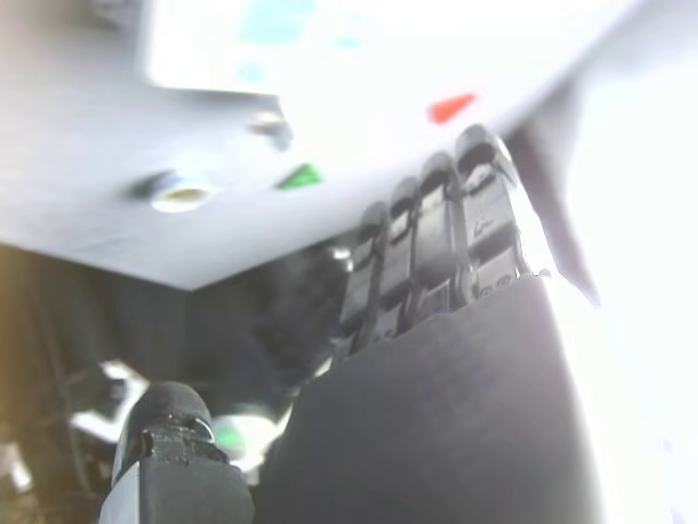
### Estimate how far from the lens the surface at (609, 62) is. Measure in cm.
about 46.9 centimetres

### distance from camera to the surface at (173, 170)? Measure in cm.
about 29.4 centimetres

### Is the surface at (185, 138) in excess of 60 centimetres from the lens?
no

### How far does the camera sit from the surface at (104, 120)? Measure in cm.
about 20.8 centimetres

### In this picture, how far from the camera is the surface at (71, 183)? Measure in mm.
about 249 millimetres

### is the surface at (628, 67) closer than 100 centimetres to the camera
yes

